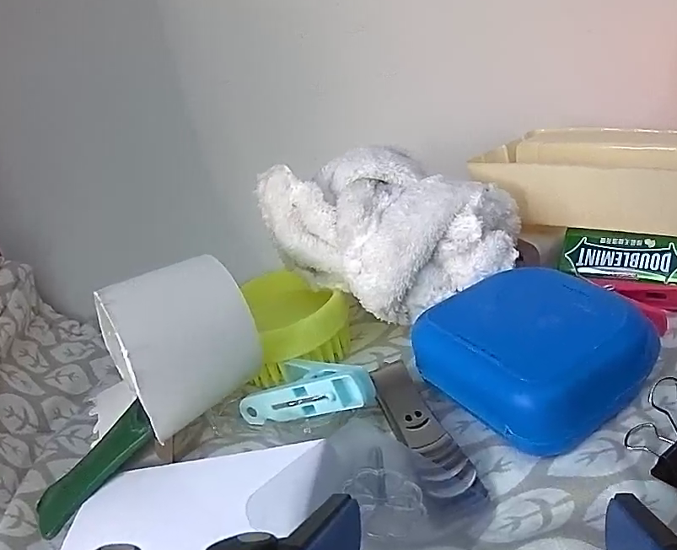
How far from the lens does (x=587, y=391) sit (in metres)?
0.14

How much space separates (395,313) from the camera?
20.5cm

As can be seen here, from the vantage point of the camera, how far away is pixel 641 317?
157 millimetres

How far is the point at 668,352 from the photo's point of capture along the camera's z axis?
6.44 inches

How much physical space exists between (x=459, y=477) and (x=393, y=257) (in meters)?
0.07

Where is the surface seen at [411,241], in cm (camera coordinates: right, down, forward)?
(2.2, -1.0, 19.4)

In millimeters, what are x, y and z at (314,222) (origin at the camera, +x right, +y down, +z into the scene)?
(-8, -17, 212)

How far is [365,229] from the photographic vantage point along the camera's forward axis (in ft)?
0.66

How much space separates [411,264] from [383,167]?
0.04m

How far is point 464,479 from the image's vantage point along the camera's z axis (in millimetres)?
146

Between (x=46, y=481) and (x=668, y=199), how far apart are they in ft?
0.81

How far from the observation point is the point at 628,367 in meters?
0.15

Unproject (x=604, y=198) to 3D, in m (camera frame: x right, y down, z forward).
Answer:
(0.085, -0.027, 0.197)

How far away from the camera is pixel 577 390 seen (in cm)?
14.2

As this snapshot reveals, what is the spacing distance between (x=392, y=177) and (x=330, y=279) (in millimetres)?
40

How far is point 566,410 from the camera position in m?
0.14
